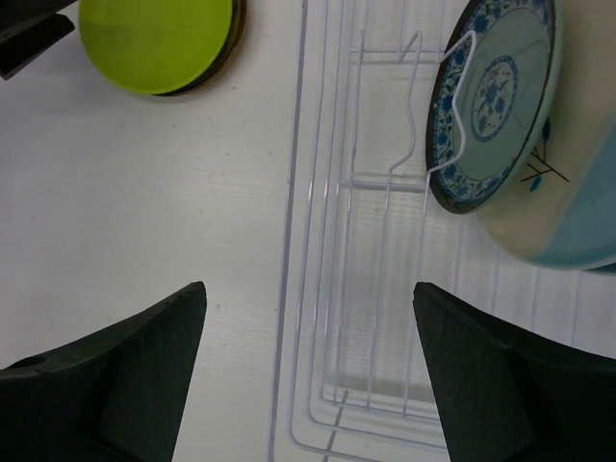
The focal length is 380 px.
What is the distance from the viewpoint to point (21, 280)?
422 millimetres

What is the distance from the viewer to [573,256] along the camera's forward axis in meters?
0.19

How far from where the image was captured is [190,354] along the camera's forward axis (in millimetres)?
130

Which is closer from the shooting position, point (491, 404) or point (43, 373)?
point (43, 373)

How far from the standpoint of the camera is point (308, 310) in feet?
1.15

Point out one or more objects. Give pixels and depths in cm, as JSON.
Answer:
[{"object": "teal-patterned plate", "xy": [497, 96], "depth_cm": 23.8}, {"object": "dish rack", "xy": [328, 289], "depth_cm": 34.4}, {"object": "light-blue plate", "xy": [587, 246], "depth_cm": 18.6}, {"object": "cream plate", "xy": [539, 226], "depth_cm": 22.0}]

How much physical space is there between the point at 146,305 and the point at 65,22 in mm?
279

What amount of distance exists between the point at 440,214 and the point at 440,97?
9.6 centimetres

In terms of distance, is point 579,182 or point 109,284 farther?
point 109,284

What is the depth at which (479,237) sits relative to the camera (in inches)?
12.39

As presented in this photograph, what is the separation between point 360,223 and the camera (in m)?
0.34

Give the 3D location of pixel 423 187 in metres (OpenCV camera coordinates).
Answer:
(0.094, -0.040, 0.324)

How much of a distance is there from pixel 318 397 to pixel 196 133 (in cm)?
27.8

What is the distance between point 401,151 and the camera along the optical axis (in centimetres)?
32.8

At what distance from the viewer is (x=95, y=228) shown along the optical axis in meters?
0.40

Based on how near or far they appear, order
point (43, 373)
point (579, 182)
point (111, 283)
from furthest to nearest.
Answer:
1. point (111, 283)
2. point (579, 182)
3. point (43, 373)

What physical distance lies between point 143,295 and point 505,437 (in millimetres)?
376

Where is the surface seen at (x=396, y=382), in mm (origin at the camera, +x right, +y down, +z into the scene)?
(74, 132, 333)
